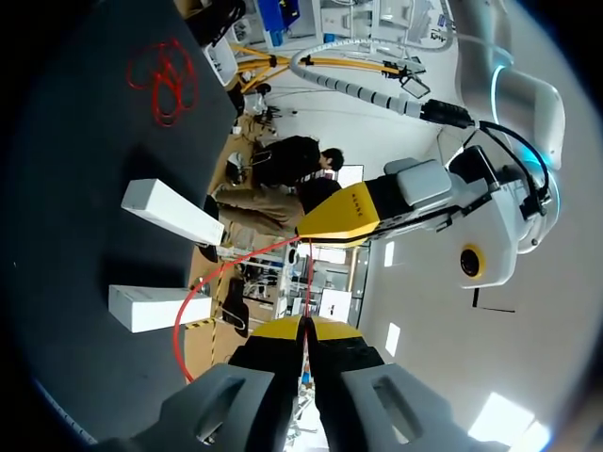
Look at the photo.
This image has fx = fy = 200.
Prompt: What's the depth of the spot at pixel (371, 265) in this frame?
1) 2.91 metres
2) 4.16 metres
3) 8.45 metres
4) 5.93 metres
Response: 4) 5.93 metres

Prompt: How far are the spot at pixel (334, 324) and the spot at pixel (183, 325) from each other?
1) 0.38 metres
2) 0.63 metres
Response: 2) 0.63 metres

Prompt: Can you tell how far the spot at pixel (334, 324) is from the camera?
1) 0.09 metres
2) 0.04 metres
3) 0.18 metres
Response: 1) 0.09 metres

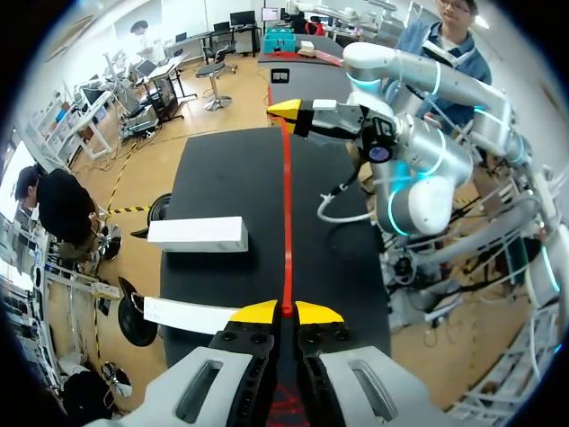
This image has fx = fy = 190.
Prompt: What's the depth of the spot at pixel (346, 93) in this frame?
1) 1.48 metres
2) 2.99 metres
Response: 1) 1.48 metres

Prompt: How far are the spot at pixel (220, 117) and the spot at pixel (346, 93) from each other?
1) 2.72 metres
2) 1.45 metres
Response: 2) 1.45 metres

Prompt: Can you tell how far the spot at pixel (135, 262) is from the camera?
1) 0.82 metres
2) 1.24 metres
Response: 2) 1.24 metres

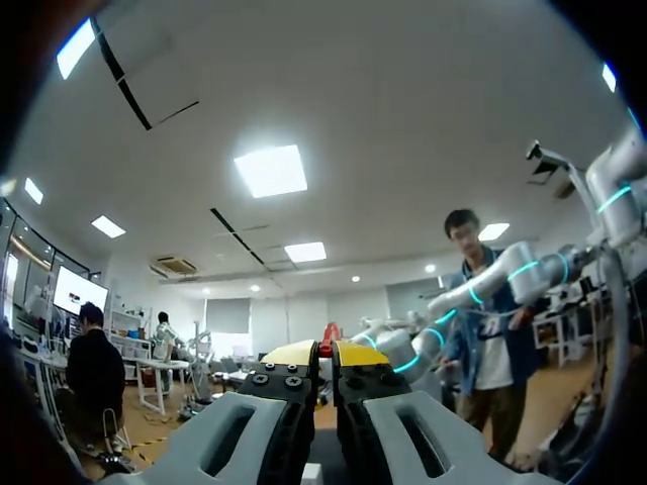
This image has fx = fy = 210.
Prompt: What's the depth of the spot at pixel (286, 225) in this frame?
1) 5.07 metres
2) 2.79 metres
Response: 2) 2.79 metres

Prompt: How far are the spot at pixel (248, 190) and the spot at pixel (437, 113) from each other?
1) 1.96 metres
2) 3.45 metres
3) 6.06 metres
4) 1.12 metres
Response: 1) 1.96 metres

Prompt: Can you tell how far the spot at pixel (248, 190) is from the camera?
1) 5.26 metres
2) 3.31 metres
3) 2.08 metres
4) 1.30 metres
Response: 3) 2.08 metres

